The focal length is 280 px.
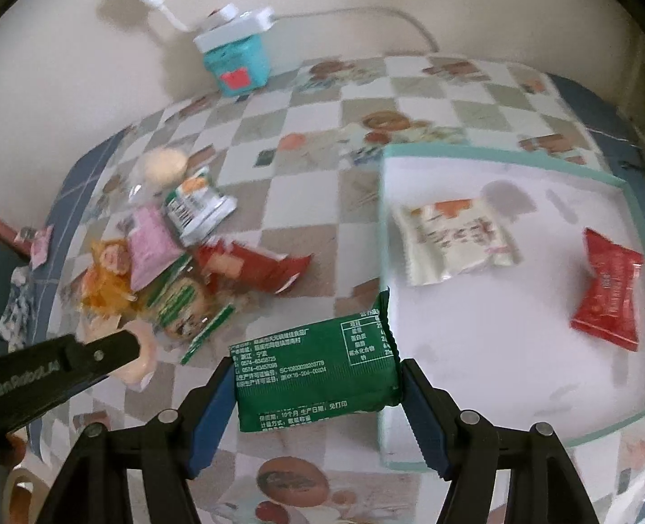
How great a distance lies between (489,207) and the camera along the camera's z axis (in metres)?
0.194

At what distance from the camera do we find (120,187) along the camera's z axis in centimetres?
33.1

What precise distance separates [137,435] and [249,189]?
0.233m

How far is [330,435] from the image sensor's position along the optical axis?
15.2cm

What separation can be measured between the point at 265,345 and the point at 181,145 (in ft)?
1.148

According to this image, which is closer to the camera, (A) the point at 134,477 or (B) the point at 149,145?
(A) the point at 134,477

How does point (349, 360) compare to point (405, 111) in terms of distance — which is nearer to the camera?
point (349, 360)

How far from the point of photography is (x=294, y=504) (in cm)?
13.2

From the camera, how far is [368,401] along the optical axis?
94mm

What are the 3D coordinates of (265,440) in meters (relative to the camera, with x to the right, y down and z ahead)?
(-0.039, 0.121, 0.157)

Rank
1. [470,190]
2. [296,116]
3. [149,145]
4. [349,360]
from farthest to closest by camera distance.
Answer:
[149,145] → [296,116] → [470,190] → [349,360]

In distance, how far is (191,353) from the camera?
7.35 inches

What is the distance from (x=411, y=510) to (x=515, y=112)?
0.404 m

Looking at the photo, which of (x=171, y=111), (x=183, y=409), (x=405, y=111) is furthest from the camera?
(x=171, y=111)

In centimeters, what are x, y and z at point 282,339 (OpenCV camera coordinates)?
(-1.6, 3.1, 10.6)

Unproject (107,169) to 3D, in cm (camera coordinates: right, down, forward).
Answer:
(-39.3, -18.4, 37.8)

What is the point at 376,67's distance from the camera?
12.40 inches

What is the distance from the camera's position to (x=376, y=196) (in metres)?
0.221

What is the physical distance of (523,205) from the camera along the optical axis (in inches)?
7.40

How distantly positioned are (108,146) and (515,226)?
70.9 centimetres

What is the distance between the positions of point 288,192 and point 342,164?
0.056 meters

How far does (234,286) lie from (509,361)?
0.696 ft
